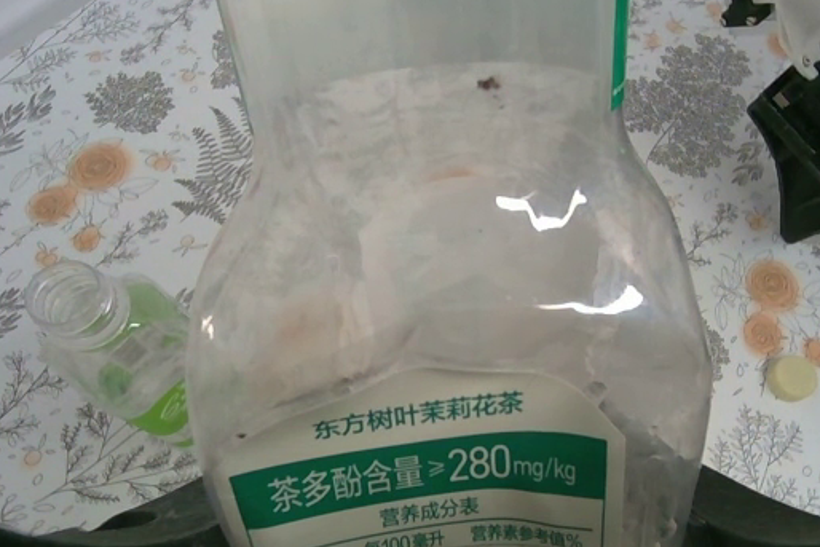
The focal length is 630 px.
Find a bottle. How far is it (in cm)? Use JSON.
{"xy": [114, 332], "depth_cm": 25.2}
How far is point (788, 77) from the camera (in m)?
0.376
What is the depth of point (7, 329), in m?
0.389
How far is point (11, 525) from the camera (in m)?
0.350
